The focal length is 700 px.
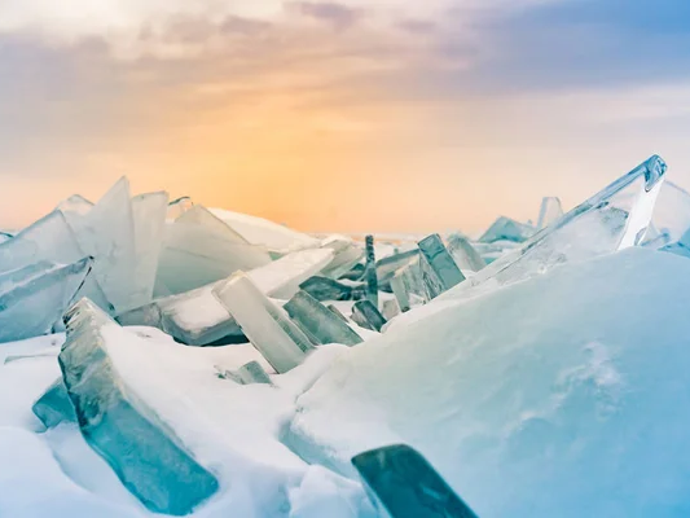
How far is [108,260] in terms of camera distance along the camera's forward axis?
2648 millimetres

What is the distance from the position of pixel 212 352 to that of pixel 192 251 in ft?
4.09

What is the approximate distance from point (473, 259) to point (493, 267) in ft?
3.81

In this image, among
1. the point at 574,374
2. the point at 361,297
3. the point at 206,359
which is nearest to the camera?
the point at 574,374

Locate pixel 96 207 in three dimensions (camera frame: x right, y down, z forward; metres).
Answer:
(-0.96, -0.20, 2.69)

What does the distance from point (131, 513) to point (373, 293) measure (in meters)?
1.77

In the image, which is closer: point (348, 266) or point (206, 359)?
point (206, 359)

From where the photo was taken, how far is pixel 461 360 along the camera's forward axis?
119cm

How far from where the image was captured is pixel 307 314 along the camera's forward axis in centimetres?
189

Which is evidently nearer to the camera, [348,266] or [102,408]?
[102,408]

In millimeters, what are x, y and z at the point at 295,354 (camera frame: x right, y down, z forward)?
(-118, 229, 1691)

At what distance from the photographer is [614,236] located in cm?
171

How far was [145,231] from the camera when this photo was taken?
2.71 meters

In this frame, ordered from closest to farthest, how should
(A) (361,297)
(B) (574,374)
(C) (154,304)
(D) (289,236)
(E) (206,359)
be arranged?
1. (B) (574,374)
2. (E) (206,359)
3. (C) (154,304)
4. (A) (361,297)
5. (D) (289,236)

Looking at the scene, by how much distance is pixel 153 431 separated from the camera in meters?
1.14

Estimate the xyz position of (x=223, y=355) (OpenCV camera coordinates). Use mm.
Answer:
(-314, 249, 1813)

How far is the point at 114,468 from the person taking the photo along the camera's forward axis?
43.8 inches

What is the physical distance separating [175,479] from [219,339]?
3.55 feet

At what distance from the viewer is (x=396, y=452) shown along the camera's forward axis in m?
0.99

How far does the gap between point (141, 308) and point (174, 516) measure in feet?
4.59

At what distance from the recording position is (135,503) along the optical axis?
1077 millimetres

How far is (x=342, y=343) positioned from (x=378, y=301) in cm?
105

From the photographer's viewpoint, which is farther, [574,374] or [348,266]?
[348,266]
